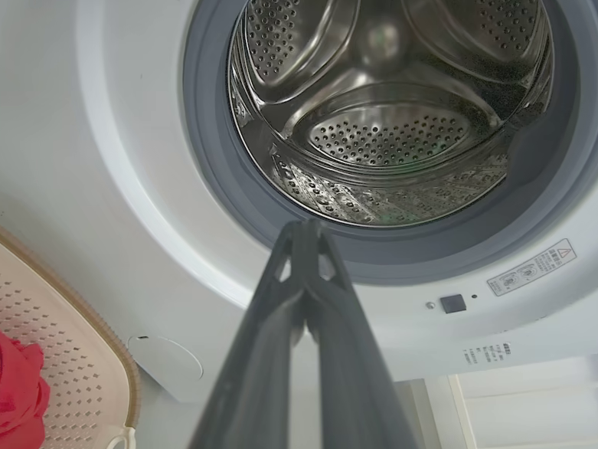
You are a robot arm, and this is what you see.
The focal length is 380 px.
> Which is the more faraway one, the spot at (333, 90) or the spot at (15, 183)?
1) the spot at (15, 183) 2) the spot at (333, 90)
2) the spot at (333, 90)
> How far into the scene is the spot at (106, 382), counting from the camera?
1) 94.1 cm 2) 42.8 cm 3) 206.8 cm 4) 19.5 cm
2) 42.8 cm
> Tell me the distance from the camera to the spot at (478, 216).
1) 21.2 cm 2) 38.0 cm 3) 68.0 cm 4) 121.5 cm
2) 38.0 cm
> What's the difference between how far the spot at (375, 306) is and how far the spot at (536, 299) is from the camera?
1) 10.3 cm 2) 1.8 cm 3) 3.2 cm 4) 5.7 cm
4) 5.7 cm
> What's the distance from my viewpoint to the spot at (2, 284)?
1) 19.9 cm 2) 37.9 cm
2) 37.9 cm
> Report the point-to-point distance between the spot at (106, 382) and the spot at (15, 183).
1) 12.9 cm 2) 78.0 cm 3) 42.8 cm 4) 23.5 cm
4) 23.5 cm
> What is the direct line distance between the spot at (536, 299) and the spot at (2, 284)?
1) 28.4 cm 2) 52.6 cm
2) 52.6 cm
